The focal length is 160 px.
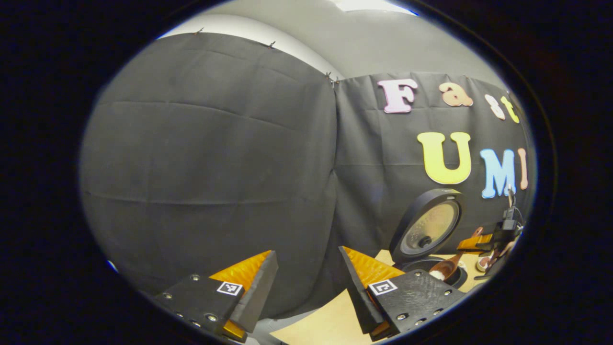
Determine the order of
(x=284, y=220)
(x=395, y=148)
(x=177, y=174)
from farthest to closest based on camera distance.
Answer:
(x=395, y=148) → (x=284, y=220) → (x=177, y=174)

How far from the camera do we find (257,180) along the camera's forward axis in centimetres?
61.6

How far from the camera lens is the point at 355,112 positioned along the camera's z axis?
3.203 ft

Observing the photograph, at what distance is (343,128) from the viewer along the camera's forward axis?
1014 mm

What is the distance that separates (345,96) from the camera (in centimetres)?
105.1

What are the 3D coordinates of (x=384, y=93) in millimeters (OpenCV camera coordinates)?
(559, -664, 854)

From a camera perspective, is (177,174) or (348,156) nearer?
(177,174)

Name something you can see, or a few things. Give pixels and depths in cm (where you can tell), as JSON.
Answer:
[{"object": "black rice cooker", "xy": [427, 229], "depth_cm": 30.6}, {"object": "wooden spoon", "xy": [444, 268]}]

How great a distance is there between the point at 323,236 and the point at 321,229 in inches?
2.37

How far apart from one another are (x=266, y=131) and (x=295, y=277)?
891 mm

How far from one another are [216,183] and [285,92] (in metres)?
0.667

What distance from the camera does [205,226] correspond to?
436 mm

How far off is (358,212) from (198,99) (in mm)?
1061

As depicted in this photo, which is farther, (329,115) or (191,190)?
(329,115)

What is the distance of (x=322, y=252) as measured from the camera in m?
0.842

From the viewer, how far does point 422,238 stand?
31.5 cm

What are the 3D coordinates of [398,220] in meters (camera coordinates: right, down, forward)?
(0.523, 0.294, 0.722)

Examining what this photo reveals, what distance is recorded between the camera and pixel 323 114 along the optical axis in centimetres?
98.2
